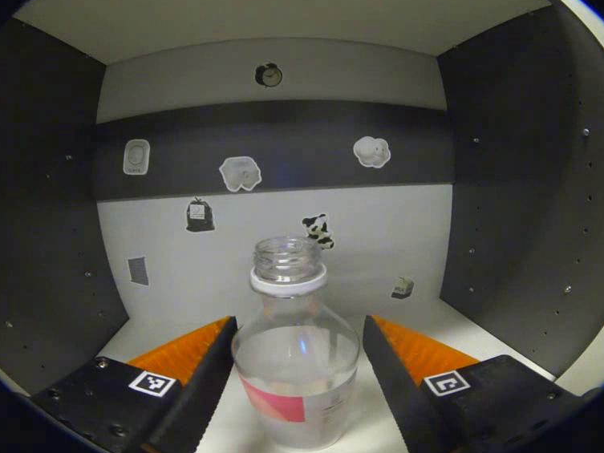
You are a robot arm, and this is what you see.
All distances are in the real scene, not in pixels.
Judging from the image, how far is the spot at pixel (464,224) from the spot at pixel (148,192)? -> approximately 40.6 centimetres
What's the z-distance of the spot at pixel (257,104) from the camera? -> approximately 26.1 centimetres
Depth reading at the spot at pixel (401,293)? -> approximately 34.2 centimetres
